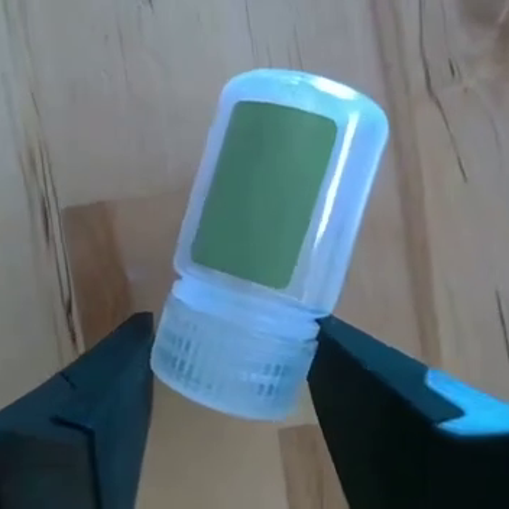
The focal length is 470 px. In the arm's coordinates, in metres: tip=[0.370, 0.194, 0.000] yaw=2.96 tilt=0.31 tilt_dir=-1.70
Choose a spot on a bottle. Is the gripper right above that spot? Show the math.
Bottle: at (300, 127)
Where the gripper would land: (236, 328)
Offset right in the image ≈ 0.009 m
Offset up in the image ≈ 0.041 m
Image right, in the arm's axes = (cos(yaw), sin(yaw)) = (cos(2.96), sin(2.96)) = (-0.984, 0.181)
Image up, in the arm's axes = (-sin(yaw), cos(yaw)) = (-0.181, -0.984)
Move = offset right × image right + offset up × image up = 0.009 × (-0.984, 0.181) + 0.041 × (-0.181, -0.984) = (-0.016, -0.039) m
Goal = tip + move = (0.370, 0.194) + (-0.016, -0.039) = (0.354, 0.155) m
Distance to move = √((-0.016)² + (-0.039)²) = 0.042 m
Lined up (within 0.02 m)? 0.042 ≥ 0.02, so no
